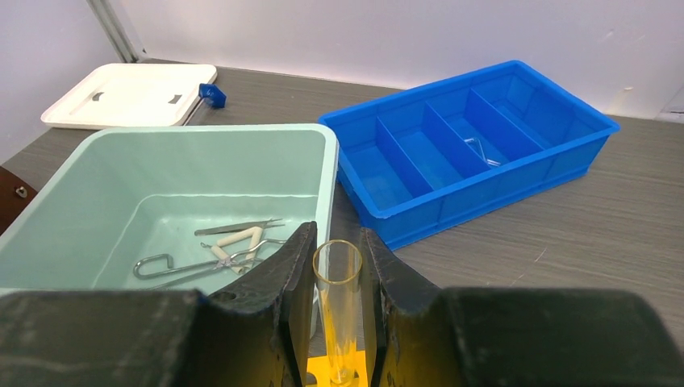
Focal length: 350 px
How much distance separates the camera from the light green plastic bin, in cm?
It's roughly 43.4 cm from the lens.

